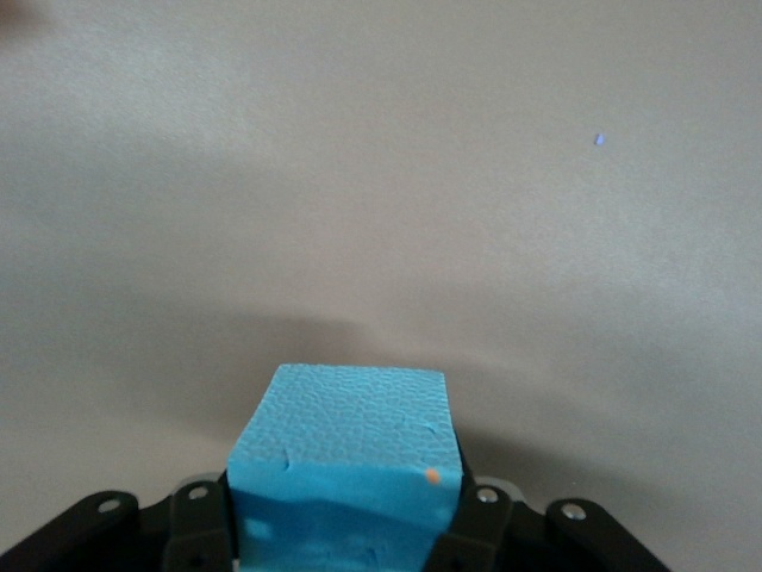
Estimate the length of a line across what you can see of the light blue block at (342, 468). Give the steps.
Real span ≈ 5.7 cm
Endpoints: (228, 468), (461, 468)
Span in the image = 461 − 228 = 233 px
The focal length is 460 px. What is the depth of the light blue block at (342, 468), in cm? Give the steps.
Distance from the camera = focal length × real span / span in the image = 460 × 5.7 / 233 = 11.3 cm
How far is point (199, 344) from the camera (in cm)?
23.9
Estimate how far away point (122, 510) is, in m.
0.104
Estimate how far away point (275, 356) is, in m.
0.240
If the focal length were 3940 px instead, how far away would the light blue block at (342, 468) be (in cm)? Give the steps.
Distance from the camera = focal length × real span / span in the image = 3940 × 5.7 / 233 = 96.4 cm
